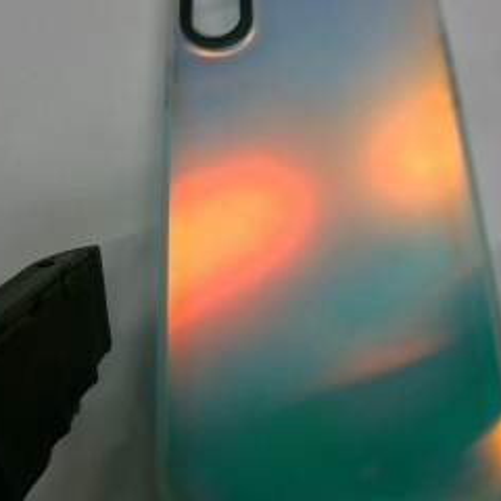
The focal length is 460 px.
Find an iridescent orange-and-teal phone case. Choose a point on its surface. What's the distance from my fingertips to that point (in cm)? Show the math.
Where the fingertips would meet: at (318, 281), depth ≈ 11.4 cm
Iridescent orange-and-teal phone case: at (328, 272), depth ≈ 10.8 cm
Forward = object depth − fingertip depth = 10.8 − 11.4 = -0.6 cm
Right of the fingertips ≈ 0.2 cm
Down from the fingertips ≈ -0.2 cm
Total distance = √(forward² + right² + down²) = √((-0.6)² + 0.2² + (-0.2)²) = 0.7 cm
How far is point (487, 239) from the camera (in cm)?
11.2
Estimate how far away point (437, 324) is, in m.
0.10
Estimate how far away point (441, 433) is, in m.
0.10
